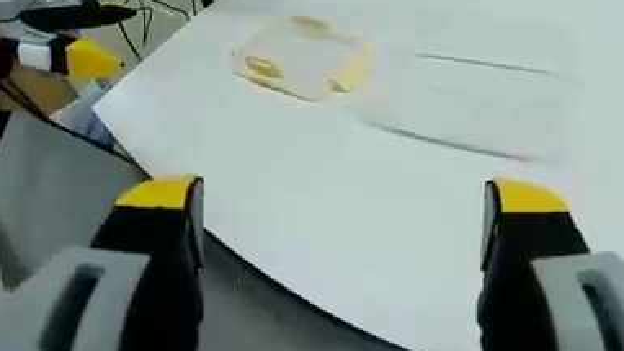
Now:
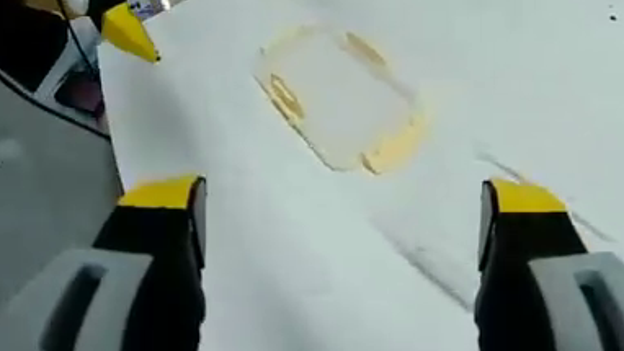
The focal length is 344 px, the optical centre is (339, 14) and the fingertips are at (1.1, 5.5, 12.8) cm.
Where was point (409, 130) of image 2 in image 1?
[361, 59]
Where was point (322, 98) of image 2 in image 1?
[290, 61]
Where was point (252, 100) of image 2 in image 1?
[236, 85]
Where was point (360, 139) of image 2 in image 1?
[327, 76]
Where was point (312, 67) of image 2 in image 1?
[277, 46]
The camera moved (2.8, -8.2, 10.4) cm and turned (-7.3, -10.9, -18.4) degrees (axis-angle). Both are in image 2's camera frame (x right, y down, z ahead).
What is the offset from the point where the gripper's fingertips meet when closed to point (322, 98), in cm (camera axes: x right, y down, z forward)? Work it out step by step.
Same point in image 1: (290, 61)
Lens distortion: small
With the camera's turn undone = (290, 61) rotated by (7.3, 10.9, 18.4) degrees = (350, 10)
Parallax in y = 10 - 98 = -88 px
Pixels from centre = 10 - 14 = -4 px
Depth = (focal length × move down - pixels from centre × move ahead) / parallax = (344 × (-8.2) - (-4) × 10.4) / (-88) = (-2820.8 - (-41.6)) / (-88) = -2779.2 / (-88) = 31.6 cm
Right of the camera ≈ -1.6 cm
Down from the camera ≈ 7.9 cm
Offset = (right, down, depth) - fingertips = (-1.6, 7.9, 31.6) - (1.1, 5.5, 12.8) = (-2.7, 2.4, 18.8) cm
Is that point where the fingertips would close? no
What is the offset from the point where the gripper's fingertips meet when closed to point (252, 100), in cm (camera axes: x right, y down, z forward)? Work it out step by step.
Same point in image 1: (236, 85)
Lens distortion: small
With the camera's turn undone = (236, 85) rotated by (7.3, 10.9, 18.4) degrees = (295, 15)
Parallax in y = 15 - 100 = -85 px
Pixels from centre = 15 - 14 = 1 px
Depth = (focal length × move down - pixels from centre × move ahead) / parallax = (344 × (-8.2) - 1 × 10.4) / (-85) = (-2820.8 - 10.4) / (-85) = -2831.2 / (-85) = 33.3 cm
Right of the camera ≈ -8.8 cm
Down from the camera ≈ 8.7 cm
Offset = (right, down, depth) - fingertips = (-8.8, 8.7, 33.3) - (1.1, 5.5, 12.8) = (-9.9, 3.2, 20.5) cm
Is that point where the fingertips would close? no
